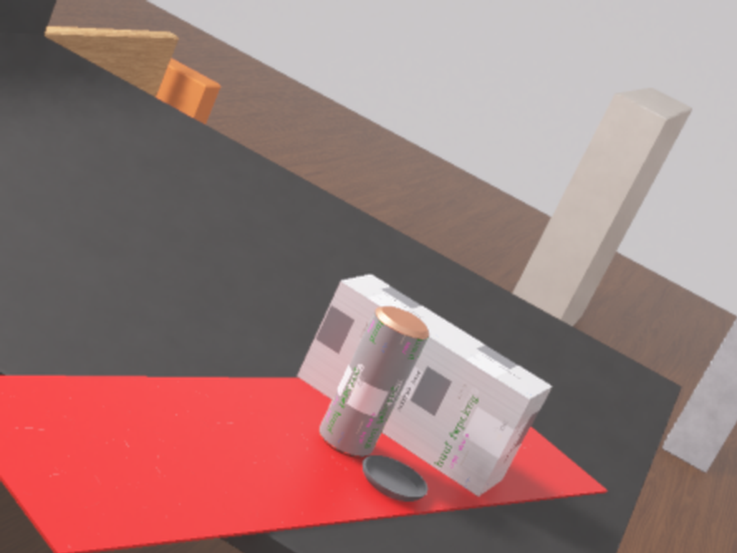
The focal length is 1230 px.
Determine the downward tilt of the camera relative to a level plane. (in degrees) 17°
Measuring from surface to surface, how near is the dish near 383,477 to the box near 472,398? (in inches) 1.9 inches
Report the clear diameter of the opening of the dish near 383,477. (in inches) 2.3 inches
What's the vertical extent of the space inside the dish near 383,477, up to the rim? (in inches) 0.3 inches
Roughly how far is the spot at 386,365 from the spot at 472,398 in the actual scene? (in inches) 4.2 inches
